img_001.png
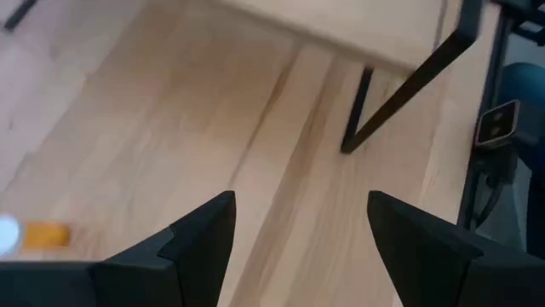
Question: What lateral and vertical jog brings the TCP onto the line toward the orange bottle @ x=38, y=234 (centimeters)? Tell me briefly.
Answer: Shift it 19 centimeters left and 7 centimeters down.

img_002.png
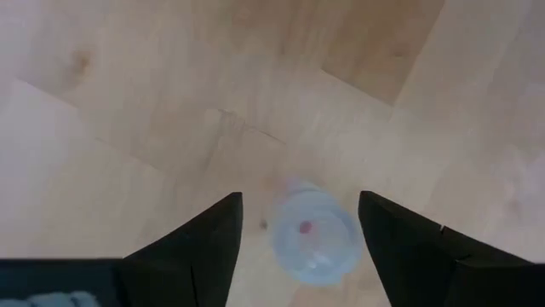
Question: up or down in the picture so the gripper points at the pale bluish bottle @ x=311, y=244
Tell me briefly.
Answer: Down, in the image.

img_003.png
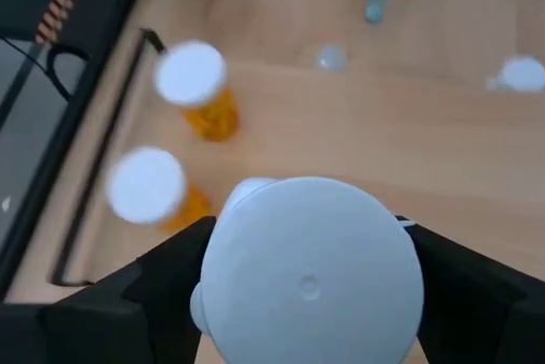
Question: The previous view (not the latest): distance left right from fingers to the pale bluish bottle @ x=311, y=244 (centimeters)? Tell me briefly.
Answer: Probably 1 centimeter right.

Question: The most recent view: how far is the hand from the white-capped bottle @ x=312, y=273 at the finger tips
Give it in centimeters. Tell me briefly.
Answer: I'd put it at 5 centimeters.

